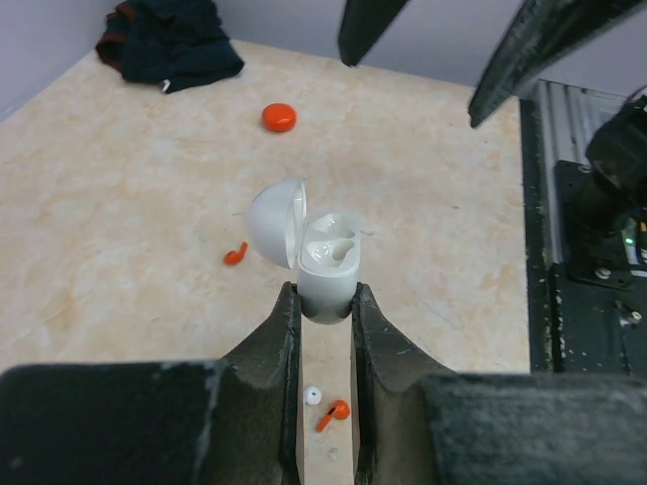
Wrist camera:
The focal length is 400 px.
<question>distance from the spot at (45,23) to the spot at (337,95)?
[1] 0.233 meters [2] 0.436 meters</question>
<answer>[2] 0.436 meters</answer>
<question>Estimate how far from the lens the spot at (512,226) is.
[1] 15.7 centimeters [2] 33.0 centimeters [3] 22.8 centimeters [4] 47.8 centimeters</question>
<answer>[4] 47.8 centimeters</answer>
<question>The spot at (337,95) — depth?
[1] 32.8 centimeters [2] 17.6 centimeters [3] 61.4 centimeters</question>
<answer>[3] 61.4 centimeters</answer>
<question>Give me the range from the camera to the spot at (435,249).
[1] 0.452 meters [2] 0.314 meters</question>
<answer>[1] 0.452 meters</answer>
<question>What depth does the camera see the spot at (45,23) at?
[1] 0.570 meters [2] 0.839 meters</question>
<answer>[1] 0.570 meters</answer>
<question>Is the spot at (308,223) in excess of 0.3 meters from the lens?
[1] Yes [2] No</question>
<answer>[2] No</answer>
